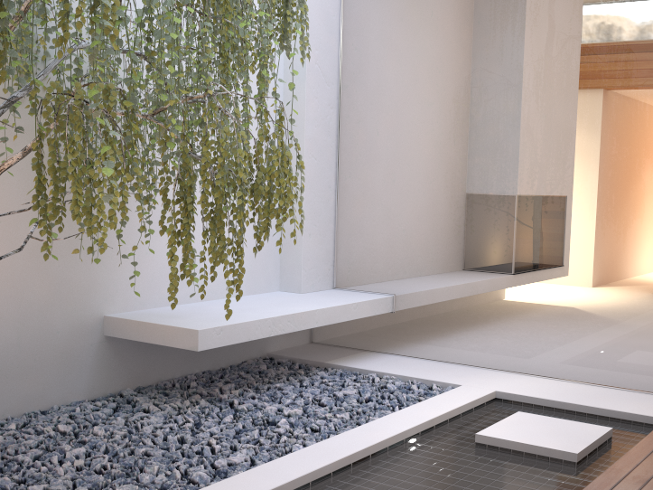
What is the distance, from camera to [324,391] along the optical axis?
4.24 metres

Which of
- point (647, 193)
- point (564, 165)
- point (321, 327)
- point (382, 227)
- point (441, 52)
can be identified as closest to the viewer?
point (647, 193)

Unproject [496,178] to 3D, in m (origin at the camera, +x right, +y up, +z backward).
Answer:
(0.96, 0.39, -4.41)

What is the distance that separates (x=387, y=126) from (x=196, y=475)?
257cm

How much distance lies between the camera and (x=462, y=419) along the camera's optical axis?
370 centimetres

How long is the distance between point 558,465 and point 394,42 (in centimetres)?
292

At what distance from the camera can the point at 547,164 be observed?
418 centimetres

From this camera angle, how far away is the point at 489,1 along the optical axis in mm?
4392

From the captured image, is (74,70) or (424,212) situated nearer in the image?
(74,70)

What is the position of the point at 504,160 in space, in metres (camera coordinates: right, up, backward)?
(1.00, 0.50, -4.37)

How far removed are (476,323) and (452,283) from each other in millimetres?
295

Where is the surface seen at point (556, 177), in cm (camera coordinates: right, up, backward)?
(125, 39, -414)

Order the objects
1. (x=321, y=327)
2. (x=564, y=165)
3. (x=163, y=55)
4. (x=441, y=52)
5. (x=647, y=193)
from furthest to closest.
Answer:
(x=321, y=327) > (x=441, y=52) > (x=564, y=165) > (x=647, y=193) > (x=163, y=55)

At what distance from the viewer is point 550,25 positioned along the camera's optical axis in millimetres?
4134

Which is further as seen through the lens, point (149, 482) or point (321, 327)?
point (321, 327)

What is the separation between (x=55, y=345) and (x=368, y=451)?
173cm

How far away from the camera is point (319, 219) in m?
5.14

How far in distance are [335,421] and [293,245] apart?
5.37ft

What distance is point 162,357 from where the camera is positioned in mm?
4606

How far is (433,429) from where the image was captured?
357 centimetres

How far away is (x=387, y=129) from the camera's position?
4.93 meters

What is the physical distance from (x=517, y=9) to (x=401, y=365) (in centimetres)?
220

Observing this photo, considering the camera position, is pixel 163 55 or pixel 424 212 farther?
pixel 424 212
